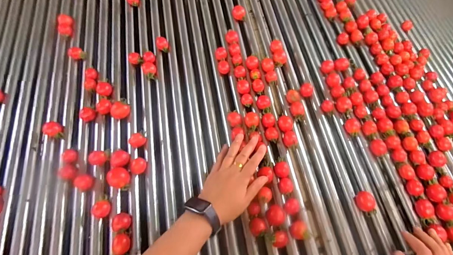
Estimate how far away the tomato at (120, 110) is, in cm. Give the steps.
Edges: (109, 110), (130, 110)
Actual size: about 4.3 cm
Size in the image = 130 - 109 = 21 px
Focal length: about 250 px
Distance from the camera = focal length * actual size / size in the image = 250 * 4.3 / 21 = 51.2 cm
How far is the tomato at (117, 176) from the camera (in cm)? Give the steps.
Edges: (106, 178), (130, 178)
Actual size: about 4.5 cm
Size in the image = 130 - 106 = 24 px
Distance from the camera = focal length * actual size / size in the image = 250 * 4.5 / 24 = 46.9 cm
